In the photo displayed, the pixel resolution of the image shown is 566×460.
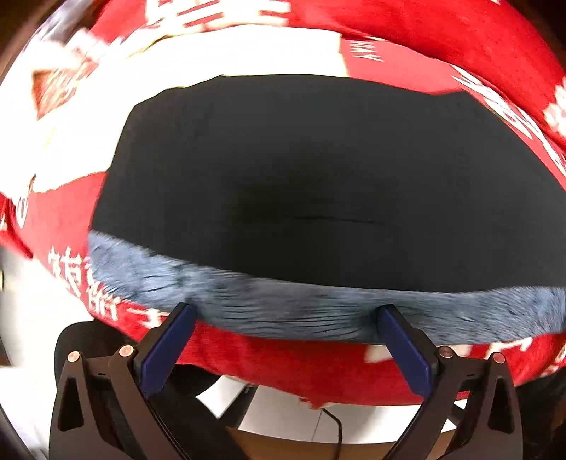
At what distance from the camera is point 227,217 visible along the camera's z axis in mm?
122

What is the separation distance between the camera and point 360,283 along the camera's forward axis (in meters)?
0.107

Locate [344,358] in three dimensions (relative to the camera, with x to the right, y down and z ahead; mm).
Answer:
(35, 69, 112)

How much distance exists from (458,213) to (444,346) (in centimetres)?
8.6

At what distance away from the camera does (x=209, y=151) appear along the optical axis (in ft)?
0.423

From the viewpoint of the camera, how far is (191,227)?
123mm

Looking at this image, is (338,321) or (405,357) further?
(338,321)

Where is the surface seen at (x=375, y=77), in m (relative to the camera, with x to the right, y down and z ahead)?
(0.103, -0.184, 0.178)

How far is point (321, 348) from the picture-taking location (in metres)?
0.116

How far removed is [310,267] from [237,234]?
0.044 m

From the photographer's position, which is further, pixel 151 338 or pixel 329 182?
pixel 329 182

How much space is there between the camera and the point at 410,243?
0.106 metres

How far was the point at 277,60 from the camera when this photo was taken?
0.200 metres

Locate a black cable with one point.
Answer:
(340, 433)

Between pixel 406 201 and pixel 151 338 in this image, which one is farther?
pixel 406 201

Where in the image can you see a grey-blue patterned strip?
[283,308]

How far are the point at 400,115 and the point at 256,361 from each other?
0.189 m

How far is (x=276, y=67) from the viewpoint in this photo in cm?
19.5

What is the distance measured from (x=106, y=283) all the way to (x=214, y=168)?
0.412 ft
